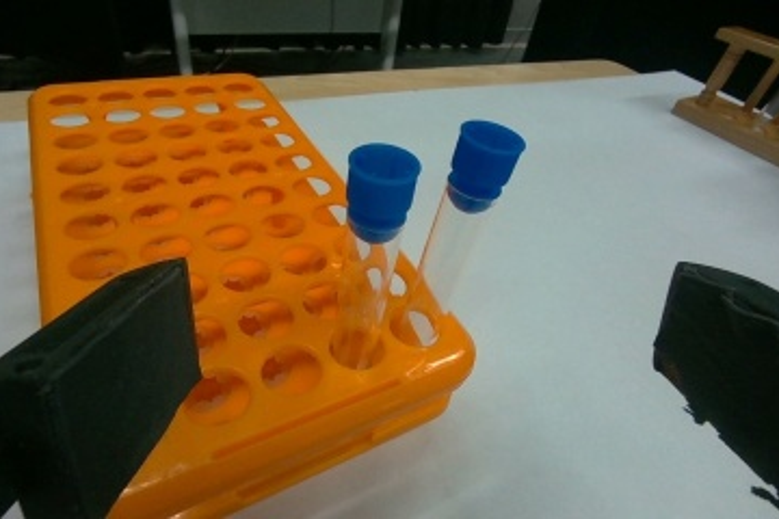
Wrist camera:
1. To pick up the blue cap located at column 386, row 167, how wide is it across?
Roughly 1.5 centimeters.
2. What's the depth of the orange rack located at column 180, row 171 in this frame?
Roughly 21.1 centimeters.
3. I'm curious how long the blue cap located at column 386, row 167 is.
My estimate is 2.2 centimeters.
